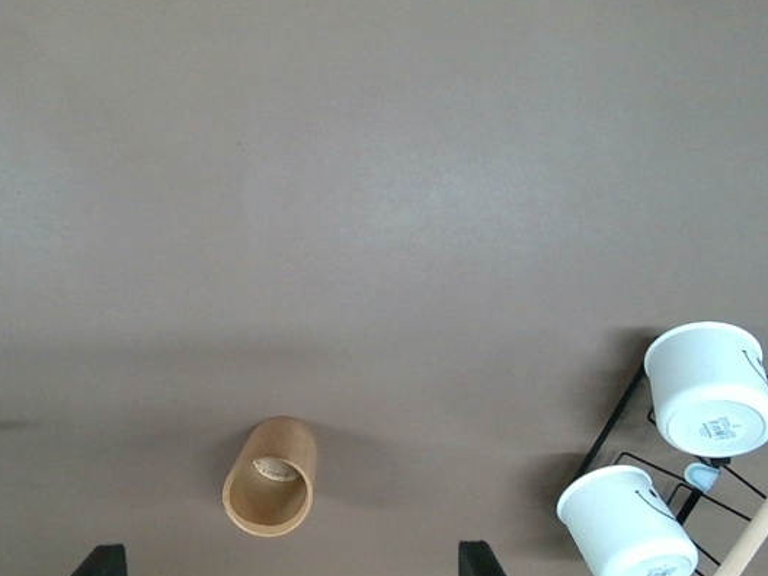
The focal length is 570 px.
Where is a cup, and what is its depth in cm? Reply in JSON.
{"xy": [640, 556], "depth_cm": 46.6}
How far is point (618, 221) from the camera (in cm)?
58.5
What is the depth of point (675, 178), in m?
0.576
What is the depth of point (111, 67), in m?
0.580
